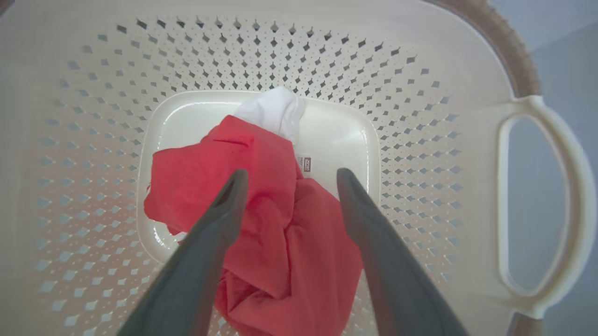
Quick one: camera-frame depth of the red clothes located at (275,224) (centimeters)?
15.2 centimeters.
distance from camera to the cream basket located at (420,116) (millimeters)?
194 millimeters.
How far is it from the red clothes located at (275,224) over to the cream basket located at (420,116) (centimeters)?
15.0 centimeters.
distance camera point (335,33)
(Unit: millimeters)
158 millimeters.
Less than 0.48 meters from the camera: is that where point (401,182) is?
Yes.
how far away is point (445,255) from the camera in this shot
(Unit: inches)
6.4 inches.
